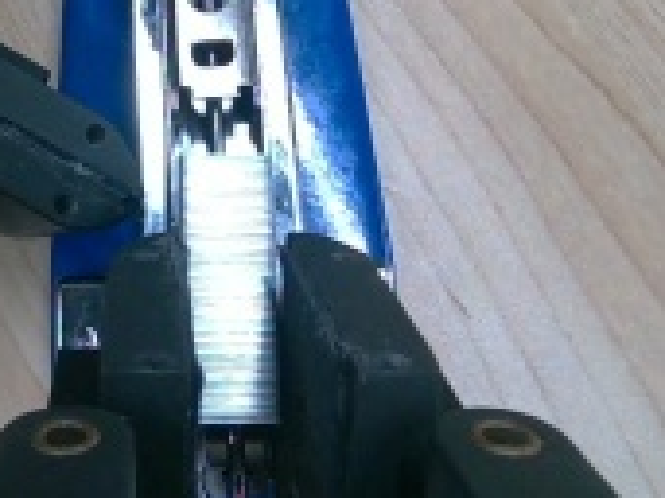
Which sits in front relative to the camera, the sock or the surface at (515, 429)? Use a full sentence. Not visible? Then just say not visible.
not visible
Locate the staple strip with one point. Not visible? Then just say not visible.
(235, 285)
